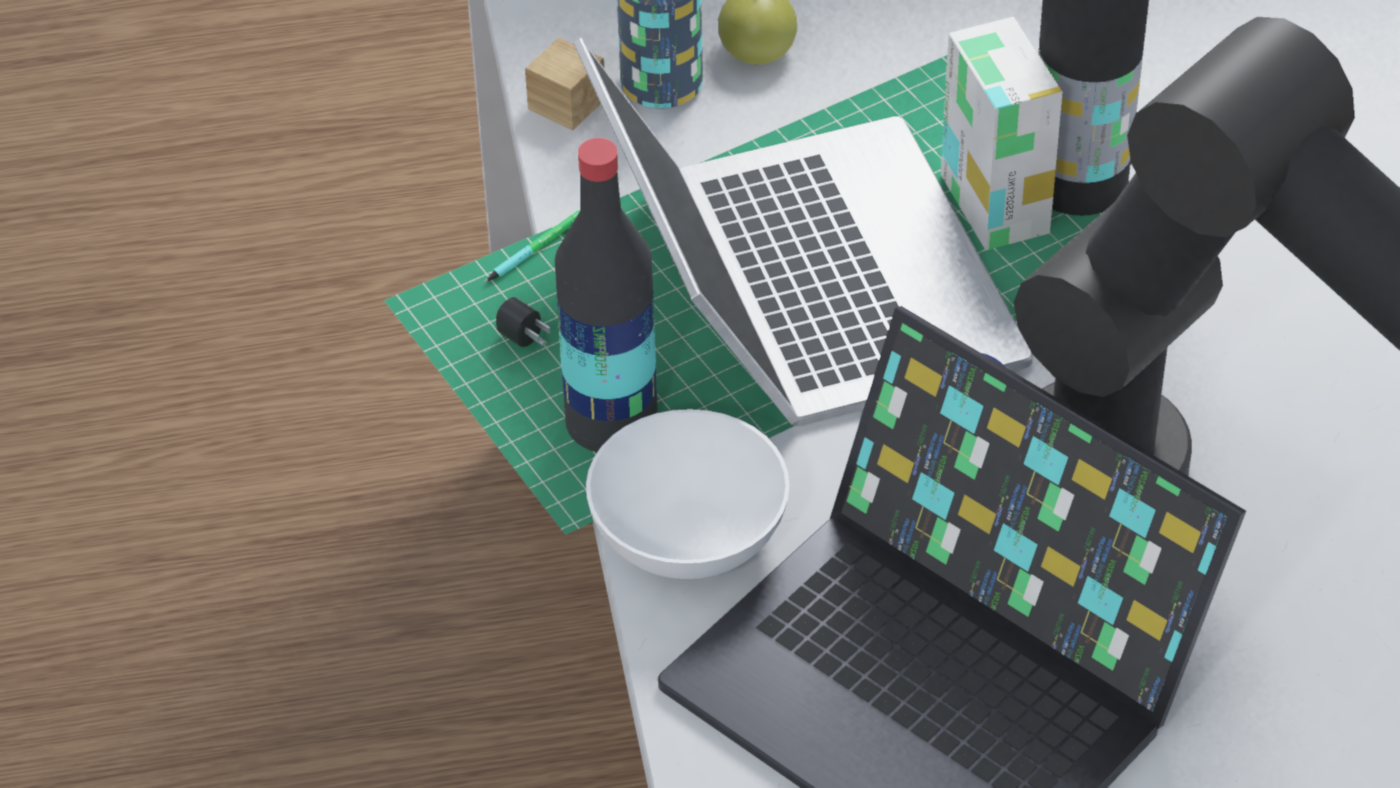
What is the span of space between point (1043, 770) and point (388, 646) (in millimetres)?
1165

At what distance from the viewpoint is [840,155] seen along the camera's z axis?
2881 mm

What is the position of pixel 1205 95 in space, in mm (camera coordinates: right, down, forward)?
(345, -204, 2239)

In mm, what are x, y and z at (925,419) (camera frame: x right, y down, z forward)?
(173, 20, 2514)

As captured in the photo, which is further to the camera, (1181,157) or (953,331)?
(953,331)

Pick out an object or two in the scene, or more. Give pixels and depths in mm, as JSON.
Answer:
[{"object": "plug", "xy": [520, 322], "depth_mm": 2720}]

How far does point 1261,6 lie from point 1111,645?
31.98 inches

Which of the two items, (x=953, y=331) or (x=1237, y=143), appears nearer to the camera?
(x=1237, y=143)

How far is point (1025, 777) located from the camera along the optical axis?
2.42m

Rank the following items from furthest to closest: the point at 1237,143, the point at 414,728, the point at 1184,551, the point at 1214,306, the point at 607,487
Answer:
the point at 414,728, the point at 1214,306, the point at 607,487, the point at 1184,551, the point at 1237,143

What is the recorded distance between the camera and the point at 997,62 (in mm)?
2731

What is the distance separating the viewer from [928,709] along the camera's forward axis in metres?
2.47

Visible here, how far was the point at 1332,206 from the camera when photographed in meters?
2.26

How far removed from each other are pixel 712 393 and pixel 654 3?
36.9 centimetres

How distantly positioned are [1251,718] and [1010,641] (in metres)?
0.19

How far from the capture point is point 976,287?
9.084ft

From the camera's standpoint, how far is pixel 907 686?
248.4 cm

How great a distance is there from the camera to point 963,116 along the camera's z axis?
2.78 metres
